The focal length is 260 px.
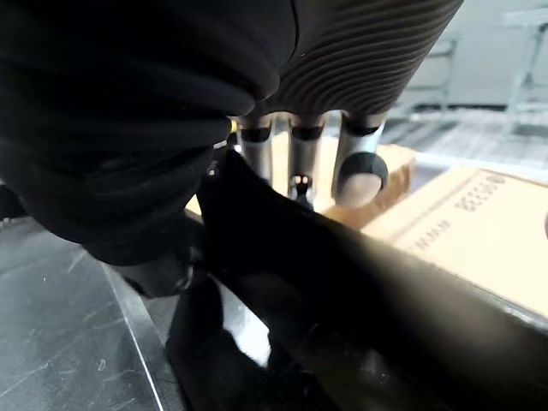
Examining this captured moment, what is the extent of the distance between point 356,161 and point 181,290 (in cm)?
8.7

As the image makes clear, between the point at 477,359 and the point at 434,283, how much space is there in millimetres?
25

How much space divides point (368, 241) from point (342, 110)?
0.149 feet

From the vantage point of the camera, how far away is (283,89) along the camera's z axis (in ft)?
0.25

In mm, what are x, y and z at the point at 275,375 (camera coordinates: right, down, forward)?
(4, 69, 112)

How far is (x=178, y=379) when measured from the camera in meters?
0.11

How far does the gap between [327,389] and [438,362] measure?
0.04 m

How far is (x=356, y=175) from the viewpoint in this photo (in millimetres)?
110

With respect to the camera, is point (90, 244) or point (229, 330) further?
point (229, 330)

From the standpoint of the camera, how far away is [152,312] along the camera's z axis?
138 millimetres

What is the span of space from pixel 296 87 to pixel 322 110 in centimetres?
1.7

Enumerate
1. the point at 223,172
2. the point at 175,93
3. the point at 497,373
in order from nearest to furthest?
1. the point at 175,93
2. the point at 497,373
3. the point at 223,172

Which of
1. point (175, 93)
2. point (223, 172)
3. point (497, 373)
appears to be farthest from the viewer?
point (223, 172)

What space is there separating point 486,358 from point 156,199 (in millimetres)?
101

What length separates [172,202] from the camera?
6.9cm

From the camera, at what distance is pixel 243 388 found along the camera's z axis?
0.359 feet

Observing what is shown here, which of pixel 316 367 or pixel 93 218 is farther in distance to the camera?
pixel 316 367

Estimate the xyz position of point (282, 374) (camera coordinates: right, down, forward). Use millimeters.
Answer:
(7, 69, 113)

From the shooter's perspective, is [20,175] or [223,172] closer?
[20,175]

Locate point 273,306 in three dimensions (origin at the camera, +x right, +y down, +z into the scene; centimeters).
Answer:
(0.3, 4.3, 12.2)

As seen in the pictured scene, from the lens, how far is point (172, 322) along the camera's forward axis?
129mm

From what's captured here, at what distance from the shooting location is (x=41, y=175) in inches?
2.00

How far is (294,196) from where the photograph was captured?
0.426 ft
